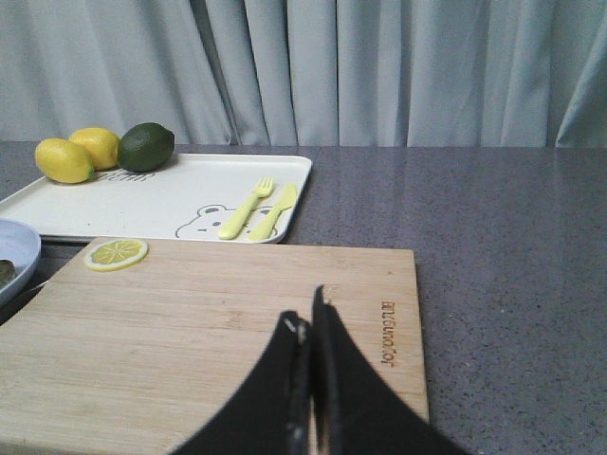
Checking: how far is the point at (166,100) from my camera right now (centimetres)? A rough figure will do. about 80 cm
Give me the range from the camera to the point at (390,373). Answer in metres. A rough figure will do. about 0.31 m
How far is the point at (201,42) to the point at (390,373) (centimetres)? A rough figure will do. about 60 cm
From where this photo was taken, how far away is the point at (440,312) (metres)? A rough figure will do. about 0.39 m
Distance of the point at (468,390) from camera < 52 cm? yes
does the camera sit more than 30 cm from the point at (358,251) yes
